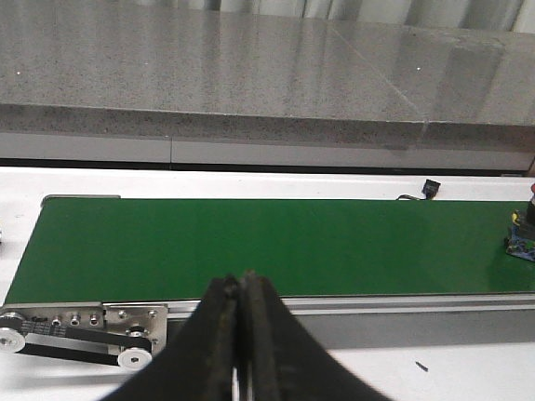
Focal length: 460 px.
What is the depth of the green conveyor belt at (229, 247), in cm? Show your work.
True size ≈ 46.7 cm
Edge pixels: (26, 250), (503, 245)
Size in pixels = √((503 - 26)² + (250 - 245)²) = 477 px
Depth = focal length × true size / size in pixels = 460 × 46.7 / 477 = 45.0 cm
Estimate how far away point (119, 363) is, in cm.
37.0
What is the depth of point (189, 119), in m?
0.631
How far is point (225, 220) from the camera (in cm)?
47.3
